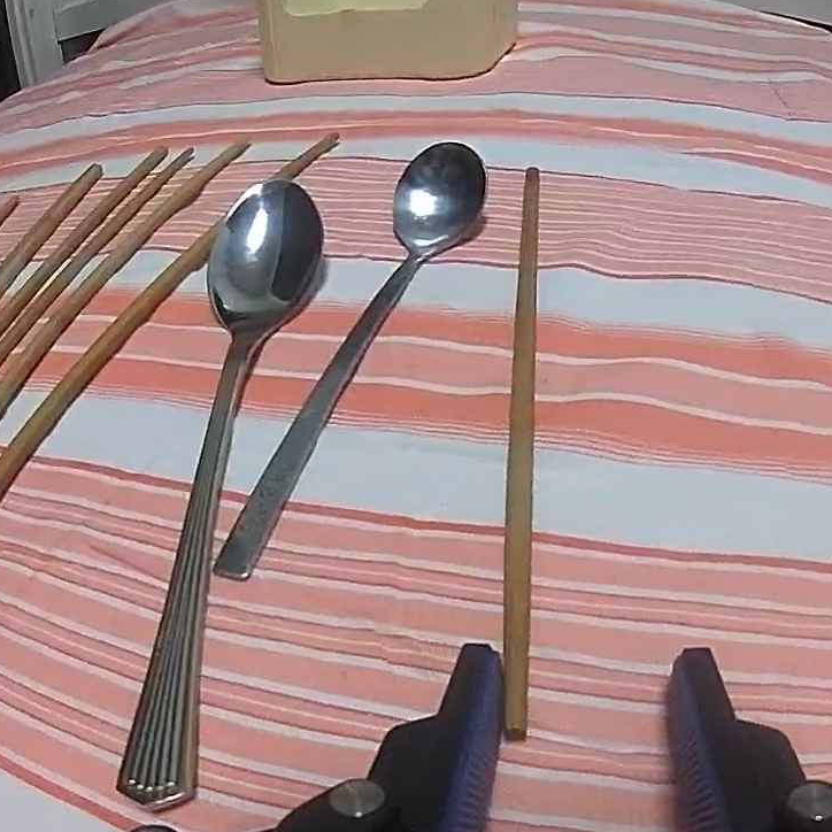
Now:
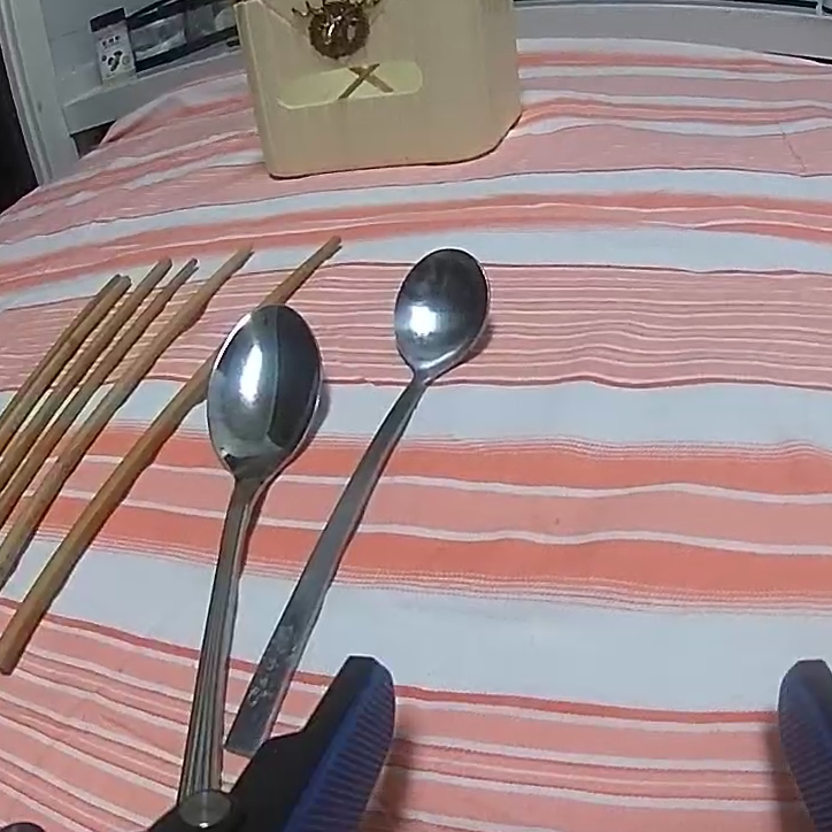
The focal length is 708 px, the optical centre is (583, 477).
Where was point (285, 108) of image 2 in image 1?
[290, 15]
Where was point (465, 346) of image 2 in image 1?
[462, 230]
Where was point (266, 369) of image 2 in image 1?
[271, 231]
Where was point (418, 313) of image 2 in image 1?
[418, 197]
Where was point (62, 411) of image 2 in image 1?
[56, 278]
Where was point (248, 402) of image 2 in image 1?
[252, 260]
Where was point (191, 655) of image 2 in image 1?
[182, 488]
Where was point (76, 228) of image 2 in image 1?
[67, 121]
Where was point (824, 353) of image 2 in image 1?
[799, 267]
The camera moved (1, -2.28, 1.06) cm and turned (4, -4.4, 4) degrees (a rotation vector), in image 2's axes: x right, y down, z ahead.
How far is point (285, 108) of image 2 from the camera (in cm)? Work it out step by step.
In image 1: (290, 15)
Lens distortion: too large to triangulate
Depth ≈ 36.8 cm
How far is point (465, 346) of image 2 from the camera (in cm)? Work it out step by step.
In image 1: (462, 230)
Lens distortion: too large to triangulate
Depth ≈ 22.7 cm
